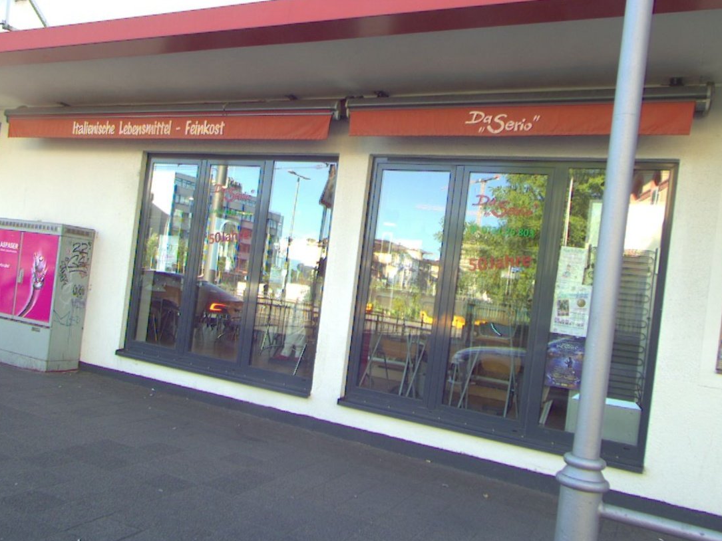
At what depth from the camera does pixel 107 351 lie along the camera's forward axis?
305 inches

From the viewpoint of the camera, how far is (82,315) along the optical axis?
7865 millimetres

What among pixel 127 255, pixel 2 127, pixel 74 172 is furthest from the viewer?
pixel 2 127

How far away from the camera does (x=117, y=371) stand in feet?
25.1

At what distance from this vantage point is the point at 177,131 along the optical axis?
705 cm

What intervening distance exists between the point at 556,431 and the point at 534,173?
213 cm

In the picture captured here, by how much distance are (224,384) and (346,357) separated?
4.93 feet

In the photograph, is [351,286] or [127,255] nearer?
[351,286]

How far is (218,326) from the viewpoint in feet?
42.8

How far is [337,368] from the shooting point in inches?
254

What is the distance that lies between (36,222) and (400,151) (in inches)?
203

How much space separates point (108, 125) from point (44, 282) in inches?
75.9

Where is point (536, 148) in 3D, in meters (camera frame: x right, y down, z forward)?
(1.50, -1.01, 5.85)

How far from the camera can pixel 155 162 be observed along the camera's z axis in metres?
7.73

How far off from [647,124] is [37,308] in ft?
23.9

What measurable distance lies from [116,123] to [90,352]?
2710 mm

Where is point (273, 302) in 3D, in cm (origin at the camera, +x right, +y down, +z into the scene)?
(-142, 50, 1044)

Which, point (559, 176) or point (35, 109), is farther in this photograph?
point (35, 109)

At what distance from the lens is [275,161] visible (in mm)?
7040

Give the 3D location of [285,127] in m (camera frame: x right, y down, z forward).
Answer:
(-0.76, -1.36, 6.48)

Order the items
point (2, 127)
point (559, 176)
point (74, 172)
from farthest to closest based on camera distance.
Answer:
point (2, 127)
point (74, 172)
point (559, 176)

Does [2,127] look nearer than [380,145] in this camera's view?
No

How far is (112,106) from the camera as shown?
8.04 m
